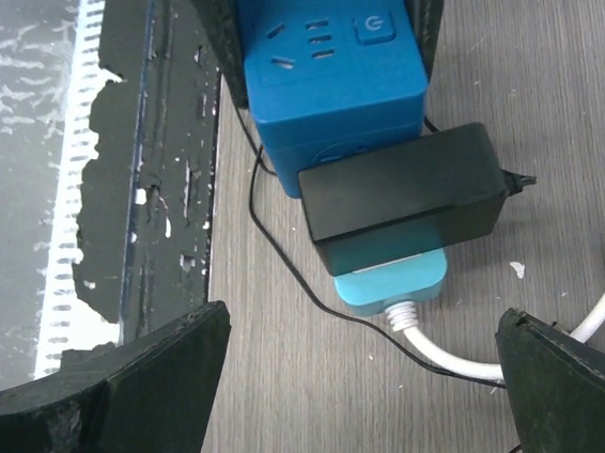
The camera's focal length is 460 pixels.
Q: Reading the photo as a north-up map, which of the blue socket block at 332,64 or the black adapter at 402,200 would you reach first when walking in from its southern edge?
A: The black adapter.
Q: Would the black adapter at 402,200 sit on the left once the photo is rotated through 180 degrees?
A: Yes.
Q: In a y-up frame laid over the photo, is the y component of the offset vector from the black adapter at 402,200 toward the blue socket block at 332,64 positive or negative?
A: Positive.
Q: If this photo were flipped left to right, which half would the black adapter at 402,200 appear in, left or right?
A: Left.
